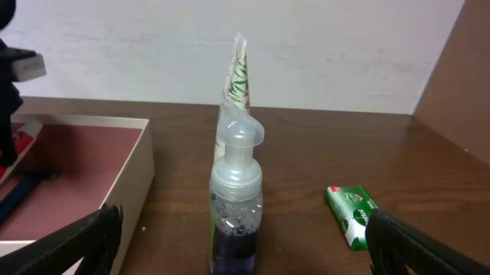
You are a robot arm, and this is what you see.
Input: Trimming the picture from its left side, which would disappear sooner: the bottle near (235, 182) or the green packet near (351, 202)?
Output: the bottle
Input: Which of the bottle near (235, 182) or the green packet near (351, 202) would come nearer the other if slid rightward in the camera's view?
Output: the bottle
